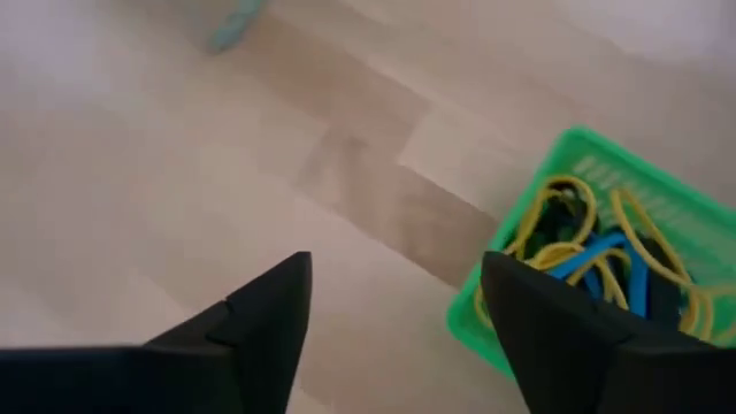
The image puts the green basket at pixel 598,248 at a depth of 16.6 cm.
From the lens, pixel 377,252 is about 22.1 cm away.
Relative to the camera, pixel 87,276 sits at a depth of 22.8 cm.
